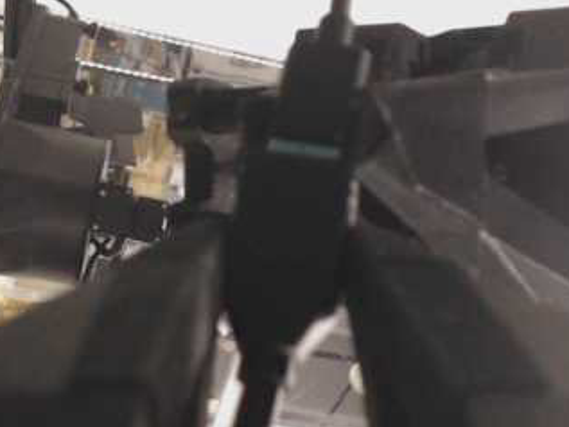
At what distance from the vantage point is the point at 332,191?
0.514ft

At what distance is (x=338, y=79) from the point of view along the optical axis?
0.160m

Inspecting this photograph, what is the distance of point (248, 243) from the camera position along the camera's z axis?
0.157 metres

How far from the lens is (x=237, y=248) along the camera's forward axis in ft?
0.514

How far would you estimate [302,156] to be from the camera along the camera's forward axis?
15.7 cm

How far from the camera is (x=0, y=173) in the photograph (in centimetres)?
75.9

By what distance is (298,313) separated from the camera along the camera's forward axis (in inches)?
6.15

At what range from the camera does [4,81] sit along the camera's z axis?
841mm

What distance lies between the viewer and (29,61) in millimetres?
858
